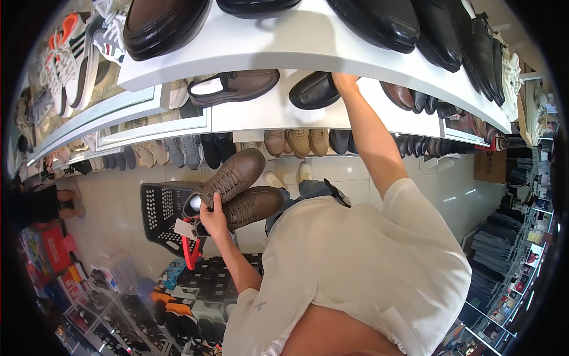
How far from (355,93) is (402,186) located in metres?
0.219

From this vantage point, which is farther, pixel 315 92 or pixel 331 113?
pixel 331 113

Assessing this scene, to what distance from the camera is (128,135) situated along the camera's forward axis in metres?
0.552

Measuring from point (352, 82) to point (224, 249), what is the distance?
48.8cm

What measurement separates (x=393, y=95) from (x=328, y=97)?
0.319 meters

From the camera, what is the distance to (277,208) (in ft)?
1.731

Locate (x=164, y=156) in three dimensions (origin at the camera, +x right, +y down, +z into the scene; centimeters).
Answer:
(-75.3, -11.8, 94.6)

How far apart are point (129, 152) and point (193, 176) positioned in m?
0.549

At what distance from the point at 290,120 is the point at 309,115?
63mm

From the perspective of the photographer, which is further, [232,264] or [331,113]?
[331,113]

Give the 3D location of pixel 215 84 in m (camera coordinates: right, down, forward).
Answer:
(-0.192, -0.248, 0.427)

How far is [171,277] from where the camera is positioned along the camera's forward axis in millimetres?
1030

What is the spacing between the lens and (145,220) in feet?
2.744

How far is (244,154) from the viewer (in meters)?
0.485

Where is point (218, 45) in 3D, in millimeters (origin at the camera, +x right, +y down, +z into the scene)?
(-62, -119, 127)

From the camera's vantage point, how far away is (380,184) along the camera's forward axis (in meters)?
0.326

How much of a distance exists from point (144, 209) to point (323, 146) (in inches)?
42.52

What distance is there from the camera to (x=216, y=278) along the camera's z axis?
1.061 meters

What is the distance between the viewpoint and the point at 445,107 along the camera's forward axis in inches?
21.32

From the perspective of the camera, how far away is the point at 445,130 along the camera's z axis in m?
0.610
